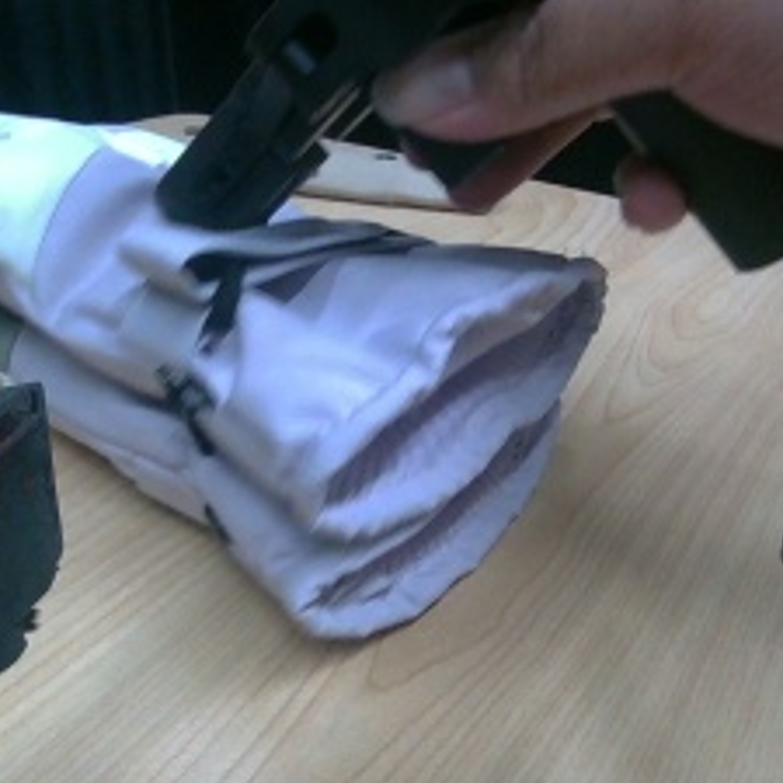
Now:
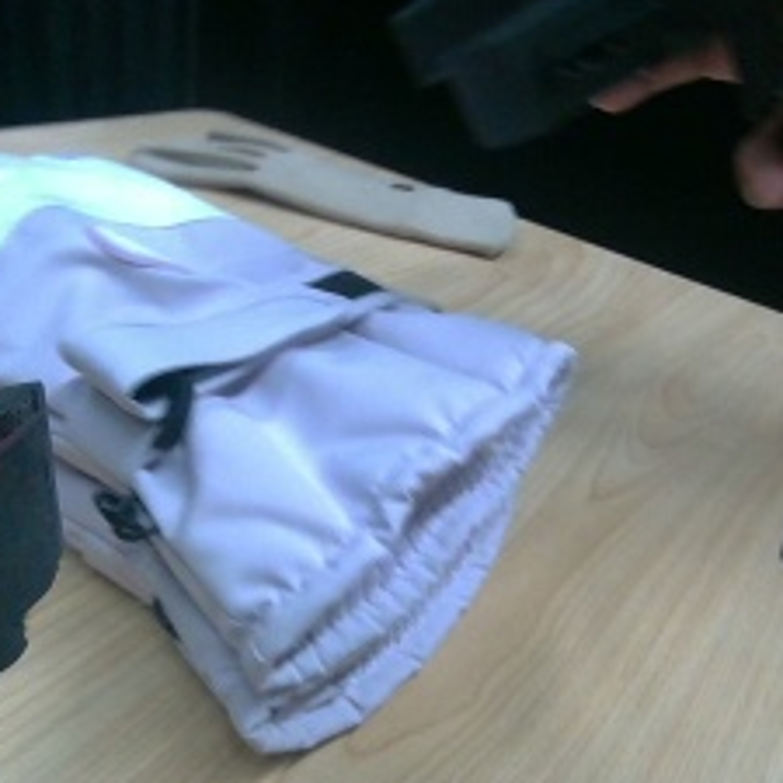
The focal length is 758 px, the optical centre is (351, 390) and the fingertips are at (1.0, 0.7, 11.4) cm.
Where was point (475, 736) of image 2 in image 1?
[509, 652]
